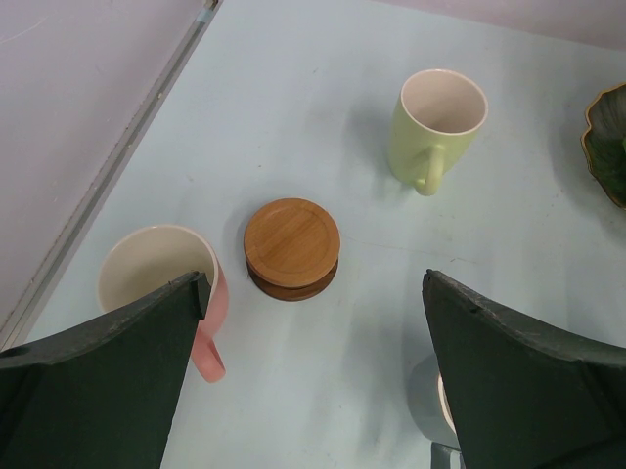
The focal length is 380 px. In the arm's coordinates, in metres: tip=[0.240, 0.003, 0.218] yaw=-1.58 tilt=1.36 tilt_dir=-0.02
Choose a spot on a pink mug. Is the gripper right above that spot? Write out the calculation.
Pink mug: pixel (153, 256)
Where the gripper would land: (306, 368)
Gap right in the picture ~ -0.120 m
Gap up in the picture ~ 0.071 m
Picture right, in the arm's axes = (cos(yaw), sin(yaw)) = (cos(-1.58), sin(-1.58)) = (-0.009, -1.000)
Picture up, in the arm's axes = (-sin(yaw), cos(yaw)) = (1.000, -0.009)
Move = gap right * picture right + gap up * picture up = -0.120 * (-0.009, -1.000) + 0.071 * (1.000, -0.009) = (0.072, 0.119) m
New position = tip + move = (0.240, 0.003) + (0.072, 0.119) = (0.312, 0.122) m
Distance to move = sqrt(0.072**2 + 0.119**2) = 0.139 m
Lined up (within 0.02 m)? 0.139 >= 0.02, so no
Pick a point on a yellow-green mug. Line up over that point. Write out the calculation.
Yellow-green mug: pixel (440, 114)
Where the gripper would land: (306, 368)
Gap right in the picture ~ 0.135 m
Gap up in the picture ~ 0.239 m
Picture right, in the arm's axes = (cos(yaw), sin(yaw)) = (cos(-1.58), sin(-1.58)) = (-0.009, -1.000)
Picture up, in the arm's axes = (-sin(yaw), cos(yaw)) = (1.000, -0.009)
Move = gap right * picture right + gap up * picture up = 0.135 * (-0.009, -1.000) + 0.239 * (1.000, -0.009) = (0.238, -0.137) m
New position = tip + move = (0.240, 0.003) + (0.238, -0.137) = (0.478, -0.134) m
Distance to move = sqrt(0.238**2 + (-0.137)**2) = 0.275 m
Lined up already (within 0.02 m)? 0.275 >= 0.02, so no
